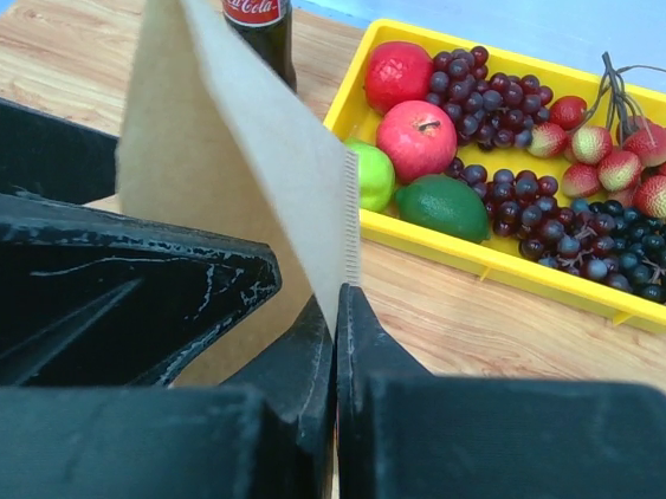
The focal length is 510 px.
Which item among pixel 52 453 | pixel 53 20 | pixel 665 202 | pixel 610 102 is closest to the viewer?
pixel 52 453

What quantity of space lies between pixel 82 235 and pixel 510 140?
0.499m

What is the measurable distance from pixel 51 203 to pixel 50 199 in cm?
9.5

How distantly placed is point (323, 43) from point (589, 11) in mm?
294

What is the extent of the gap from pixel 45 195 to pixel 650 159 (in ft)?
1.618

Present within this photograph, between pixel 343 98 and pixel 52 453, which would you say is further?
pixel 343 98

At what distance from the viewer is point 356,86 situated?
51.4 centimetres

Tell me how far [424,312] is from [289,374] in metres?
0.397

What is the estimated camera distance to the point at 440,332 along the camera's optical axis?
1.507 feet

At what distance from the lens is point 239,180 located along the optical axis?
0.437ft

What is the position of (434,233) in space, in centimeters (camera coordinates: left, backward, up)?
(-8.7, -43.1, 1.4)

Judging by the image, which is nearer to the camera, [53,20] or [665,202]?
[665,202]

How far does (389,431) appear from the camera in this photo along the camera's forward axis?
0.108ft

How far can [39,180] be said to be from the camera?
0.533 feet

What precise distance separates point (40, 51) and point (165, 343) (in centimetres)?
64.0

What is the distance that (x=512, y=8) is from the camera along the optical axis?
53.7cm

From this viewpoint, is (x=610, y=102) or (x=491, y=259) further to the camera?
(x=610, y=102)

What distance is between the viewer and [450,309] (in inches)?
18.47

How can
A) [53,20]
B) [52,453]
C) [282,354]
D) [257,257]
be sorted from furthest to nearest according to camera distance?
[53,20]
[257,257]
[282,354]
[52,453]

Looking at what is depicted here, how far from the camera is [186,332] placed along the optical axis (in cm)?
10.7

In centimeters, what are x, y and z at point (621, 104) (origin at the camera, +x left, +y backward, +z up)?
(-28.7, -49.5, 14.4)

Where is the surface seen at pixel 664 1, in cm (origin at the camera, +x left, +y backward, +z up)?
(-31.6, -47.1, 23.6)

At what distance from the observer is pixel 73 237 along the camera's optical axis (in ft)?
0.259
